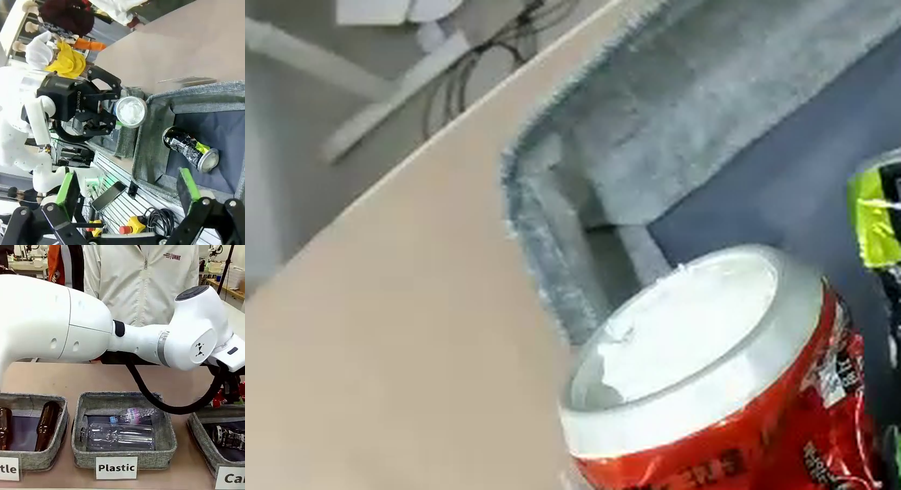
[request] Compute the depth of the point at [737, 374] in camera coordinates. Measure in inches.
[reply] 4.0 in.
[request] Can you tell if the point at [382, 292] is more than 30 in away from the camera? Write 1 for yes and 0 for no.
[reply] 0
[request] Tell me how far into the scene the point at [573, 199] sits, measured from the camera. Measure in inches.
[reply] 12.9 in.
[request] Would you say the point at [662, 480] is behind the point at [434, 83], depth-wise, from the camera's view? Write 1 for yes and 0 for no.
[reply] 0
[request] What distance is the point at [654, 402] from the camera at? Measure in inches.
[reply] 4.1 in.
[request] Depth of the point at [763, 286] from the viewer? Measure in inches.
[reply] 4.5 in.
